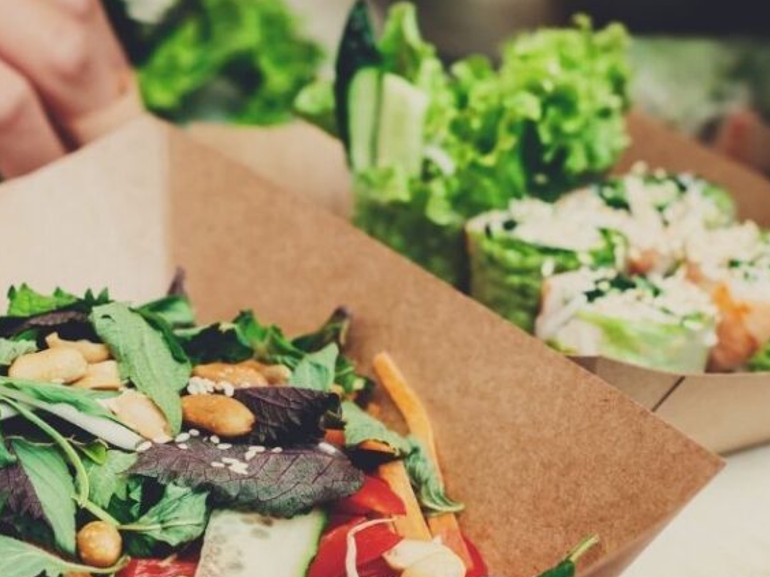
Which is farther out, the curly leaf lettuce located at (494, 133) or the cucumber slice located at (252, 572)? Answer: the curly leaf lettuce
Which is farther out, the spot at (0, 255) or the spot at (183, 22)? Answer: the spot at (183, 22)
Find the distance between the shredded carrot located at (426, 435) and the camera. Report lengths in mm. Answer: 478 mm
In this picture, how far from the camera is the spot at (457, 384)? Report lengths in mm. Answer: 482 mm
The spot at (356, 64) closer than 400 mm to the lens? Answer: no
